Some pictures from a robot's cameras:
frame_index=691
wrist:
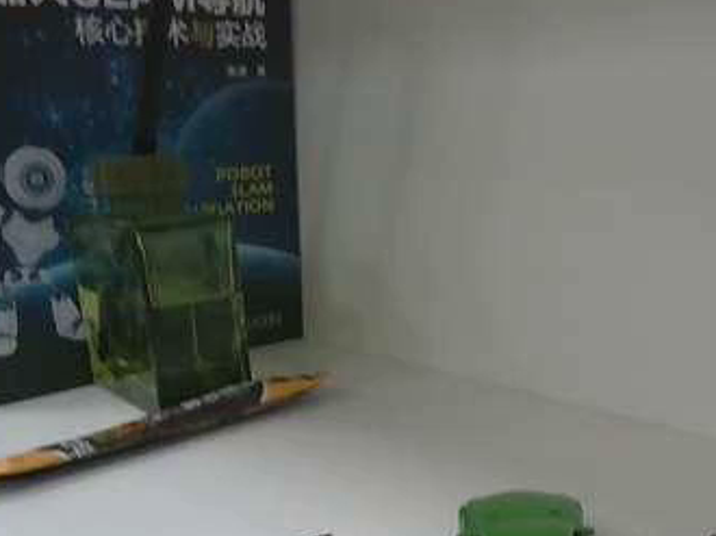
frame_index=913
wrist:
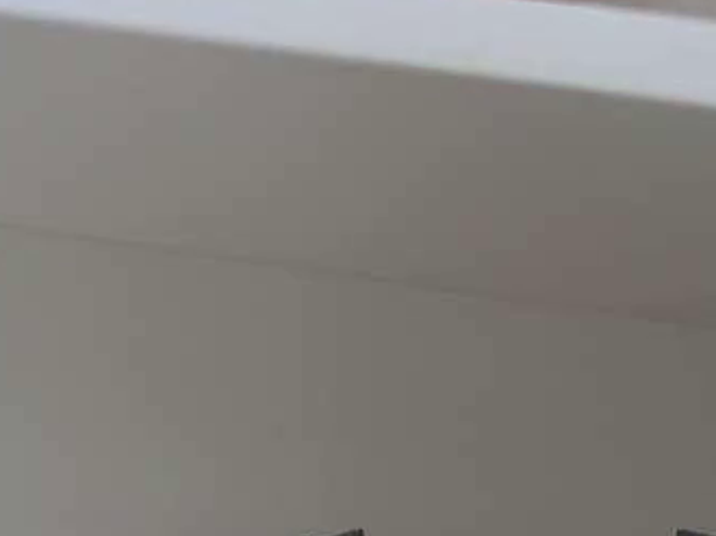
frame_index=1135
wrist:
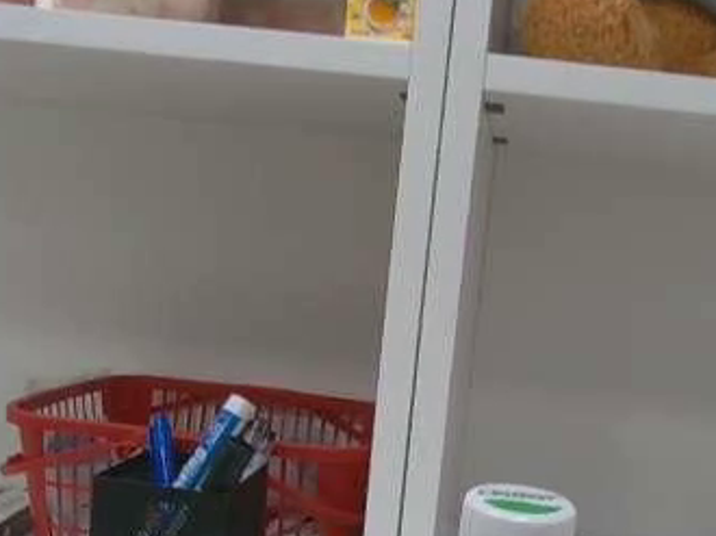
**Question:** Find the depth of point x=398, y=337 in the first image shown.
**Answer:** 459 millimetres

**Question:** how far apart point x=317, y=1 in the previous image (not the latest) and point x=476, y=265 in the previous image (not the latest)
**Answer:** 172 millimetres

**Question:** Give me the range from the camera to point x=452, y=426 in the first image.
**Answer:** 359 millimetres

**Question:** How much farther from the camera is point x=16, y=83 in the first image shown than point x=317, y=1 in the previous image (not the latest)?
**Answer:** 248 millimetres

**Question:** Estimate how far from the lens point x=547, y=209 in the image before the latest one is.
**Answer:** 245 millimetres

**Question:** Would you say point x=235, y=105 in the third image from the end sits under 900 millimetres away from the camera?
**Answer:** yes

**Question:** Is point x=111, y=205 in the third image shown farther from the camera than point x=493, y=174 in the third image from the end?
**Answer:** yes

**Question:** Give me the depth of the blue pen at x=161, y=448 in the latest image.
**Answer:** 502 millimetres

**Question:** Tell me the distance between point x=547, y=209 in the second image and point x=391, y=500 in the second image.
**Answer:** 190 millimetres

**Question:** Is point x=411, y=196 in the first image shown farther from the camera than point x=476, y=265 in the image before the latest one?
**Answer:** yes

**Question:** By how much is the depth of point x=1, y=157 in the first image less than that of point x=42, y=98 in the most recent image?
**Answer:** 277 millimetres

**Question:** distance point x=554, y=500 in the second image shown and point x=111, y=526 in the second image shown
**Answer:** 205 millimetres

